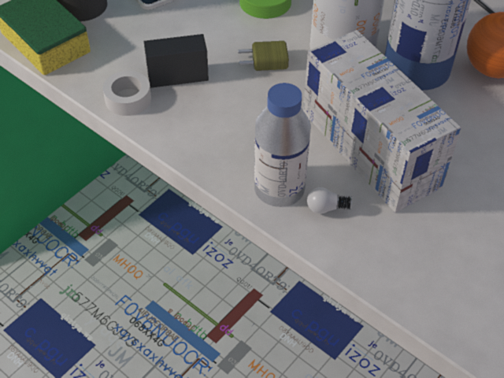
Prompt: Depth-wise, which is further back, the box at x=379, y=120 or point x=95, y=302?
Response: Point x=95, y=302.

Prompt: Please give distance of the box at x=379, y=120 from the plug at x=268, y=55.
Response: 20.1cm.

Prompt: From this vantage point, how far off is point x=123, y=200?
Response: 189.1cm.

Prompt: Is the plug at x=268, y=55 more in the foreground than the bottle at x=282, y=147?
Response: No.

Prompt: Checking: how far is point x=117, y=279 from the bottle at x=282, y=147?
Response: 112.5cm.

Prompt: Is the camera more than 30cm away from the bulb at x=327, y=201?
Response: Yes.

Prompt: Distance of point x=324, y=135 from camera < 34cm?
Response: No.

